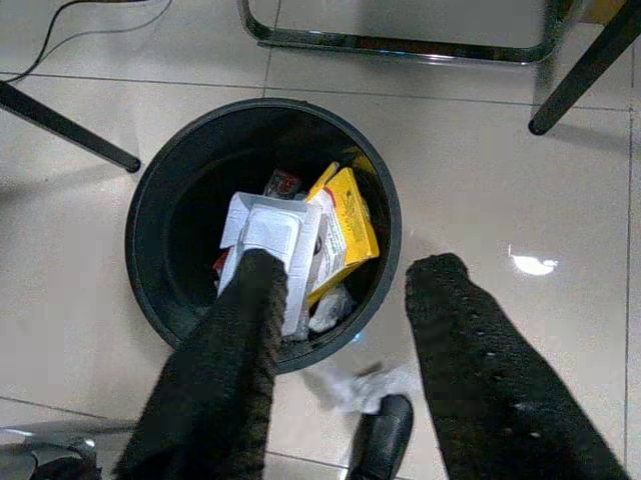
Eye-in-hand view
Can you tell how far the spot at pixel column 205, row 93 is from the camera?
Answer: Maybe 26.9 in.
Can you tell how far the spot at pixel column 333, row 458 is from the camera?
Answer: Maybe 22.2 in.
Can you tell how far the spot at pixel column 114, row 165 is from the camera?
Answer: Maybe 26.6 in.
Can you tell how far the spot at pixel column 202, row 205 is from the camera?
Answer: Maybe 18.6 in.
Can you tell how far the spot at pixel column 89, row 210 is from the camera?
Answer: Maybe 26.3 in.
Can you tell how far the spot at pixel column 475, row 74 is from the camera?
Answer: Maybe 25.0 in.
